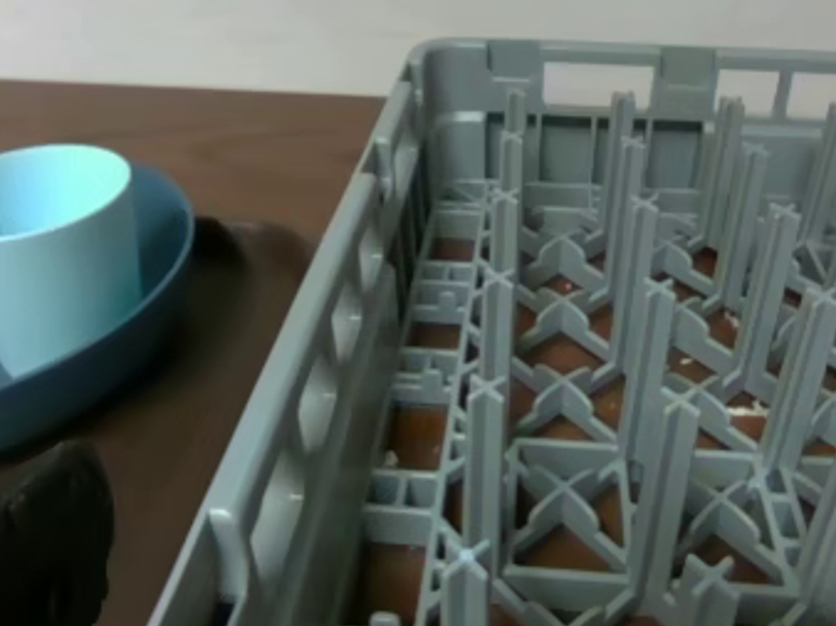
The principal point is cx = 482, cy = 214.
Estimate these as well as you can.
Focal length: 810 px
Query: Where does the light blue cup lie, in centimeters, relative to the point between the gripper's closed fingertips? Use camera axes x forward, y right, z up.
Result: (20.2, -15.9, 0.6)
